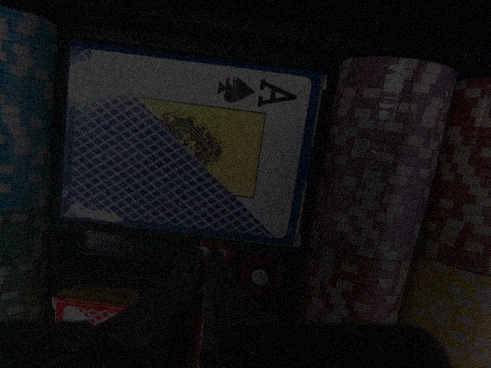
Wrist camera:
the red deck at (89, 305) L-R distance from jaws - 0.05 m to the left
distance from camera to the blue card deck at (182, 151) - 0.14 m
